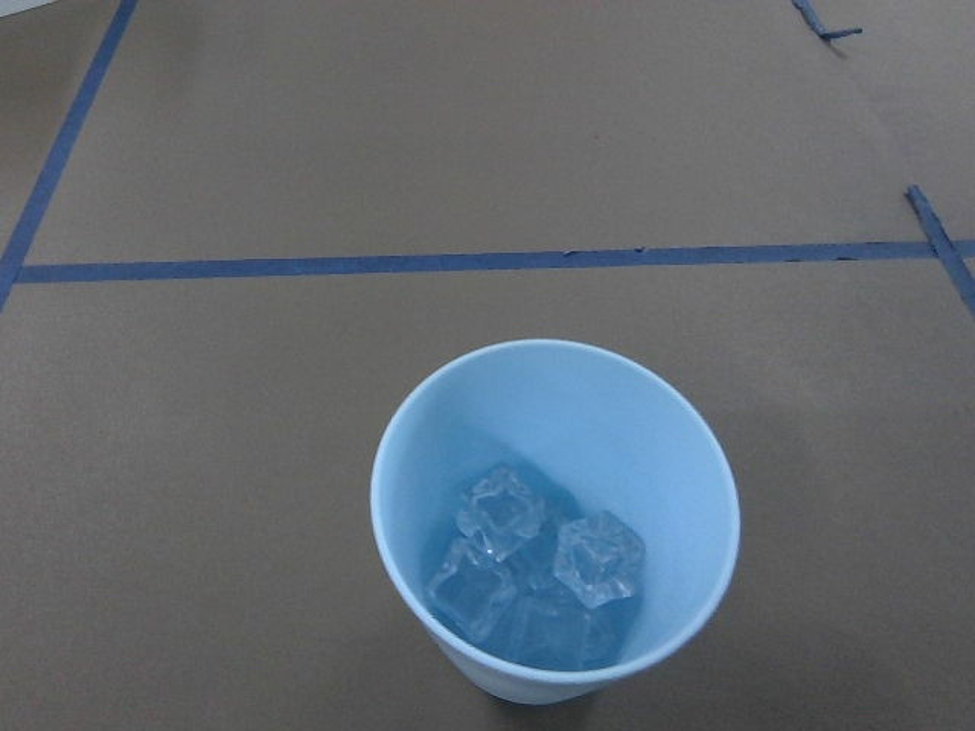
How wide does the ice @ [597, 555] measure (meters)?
It's about 0.025 m across.
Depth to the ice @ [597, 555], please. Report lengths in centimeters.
Close to 19.0 cm.
